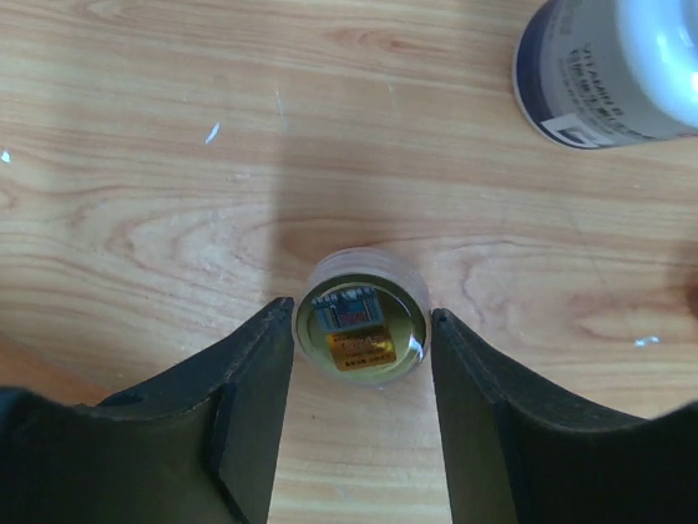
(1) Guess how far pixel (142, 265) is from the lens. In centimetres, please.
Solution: Around 16.0 cm
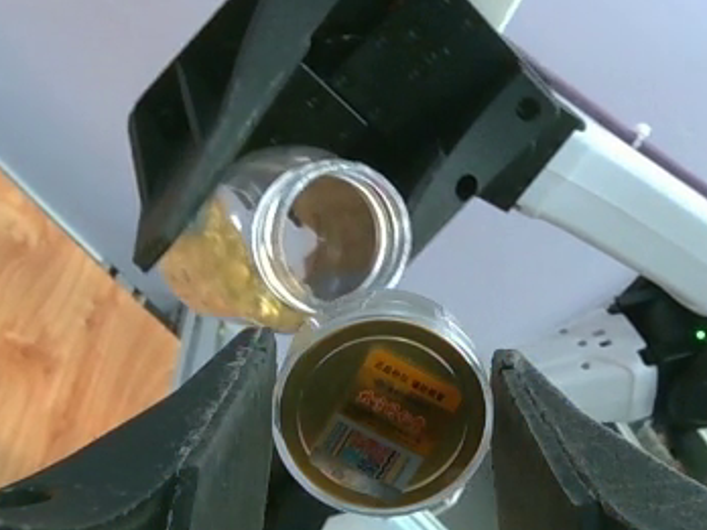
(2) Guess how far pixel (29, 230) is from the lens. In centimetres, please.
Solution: Around 62.6 cm
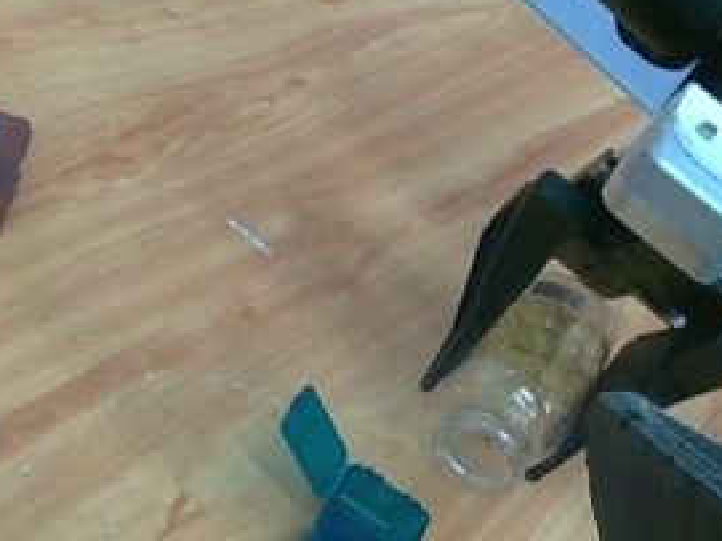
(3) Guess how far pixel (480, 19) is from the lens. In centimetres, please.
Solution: Around 75.0 cm
